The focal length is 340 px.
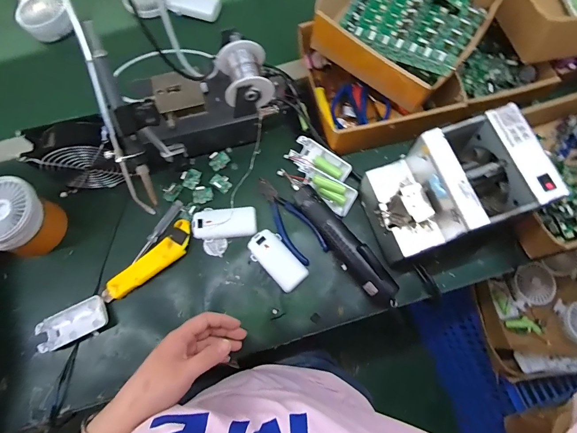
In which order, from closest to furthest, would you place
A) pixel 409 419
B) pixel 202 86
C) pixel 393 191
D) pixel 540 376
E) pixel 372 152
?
1. pixel 393 191
2. pixel 202 86
3. pixel 372 152
4. pixel 540 376
5. pixel 409 419

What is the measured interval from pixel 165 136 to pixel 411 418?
106.6 centimetres

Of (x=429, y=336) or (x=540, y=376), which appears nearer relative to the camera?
(x=540, y=376)

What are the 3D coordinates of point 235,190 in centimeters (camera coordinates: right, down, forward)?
(-8.1, -3.9, 52.4)

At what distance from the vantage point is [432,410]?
101.7 cm

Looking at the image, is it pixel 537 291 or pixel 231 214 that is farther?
pixel 537 291

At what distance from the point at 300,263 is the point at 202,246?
0.15 metres

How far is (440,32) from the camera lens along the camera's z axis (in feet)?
1.61

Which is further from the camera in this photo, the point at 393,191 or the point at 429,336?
the point at 429,336

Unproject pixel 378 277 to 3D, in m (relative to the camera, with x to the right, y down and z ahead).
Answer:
(0.120, 0.081, 0.458)

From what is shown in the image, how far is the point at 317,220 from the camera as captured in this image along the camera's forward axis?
484mm

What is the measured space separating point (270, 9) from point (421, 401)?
1123 mm

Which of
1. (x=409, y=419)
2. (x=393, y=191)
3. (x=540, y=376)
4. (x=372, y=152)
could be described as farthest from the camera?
(x=409, y=419)

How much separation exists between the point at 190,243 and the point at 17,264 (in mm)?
262

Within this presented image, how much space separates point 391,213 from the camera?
438 mm

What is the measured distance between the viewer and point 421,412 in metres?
1.03

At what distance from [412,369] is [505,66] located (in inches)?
35.01

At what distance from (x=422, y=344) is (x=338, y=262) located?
729mm

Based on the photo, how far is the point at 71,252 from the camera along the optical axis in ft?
1.72

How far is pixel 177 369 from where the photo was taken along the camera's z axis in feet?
1.17

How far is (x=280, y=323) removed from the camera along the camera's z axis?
18.78 inches

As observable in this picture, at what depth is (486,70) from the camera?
1.796 ft

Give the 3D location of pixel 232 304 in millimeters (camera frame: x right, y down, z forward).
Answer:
(-80, 126, 490)
